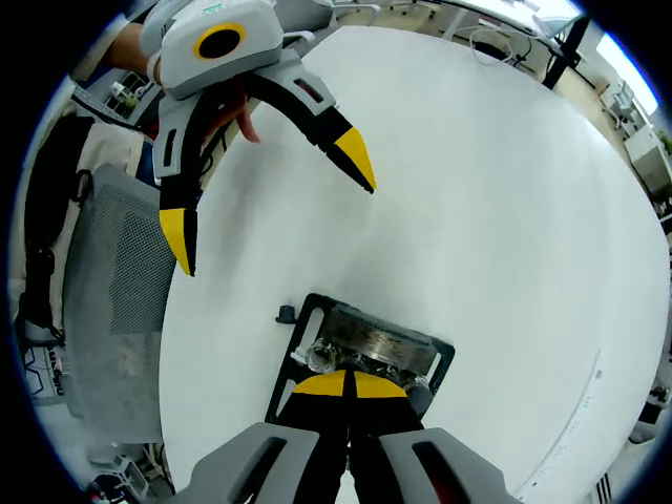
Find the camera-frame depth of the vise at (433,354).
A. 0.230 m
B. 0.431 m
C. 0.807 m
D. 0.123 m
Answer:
D
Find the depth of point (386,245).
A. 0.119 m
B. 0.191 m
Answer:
B
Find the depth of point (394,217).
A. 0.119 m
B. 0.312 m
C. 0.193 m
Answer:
C
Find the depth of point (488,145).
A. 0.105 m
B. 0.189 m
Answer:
B
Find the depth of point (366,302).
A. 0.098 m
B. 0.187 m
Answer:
B
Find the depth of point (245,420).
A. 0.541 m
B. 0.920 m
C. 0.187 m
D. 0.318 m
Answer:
C
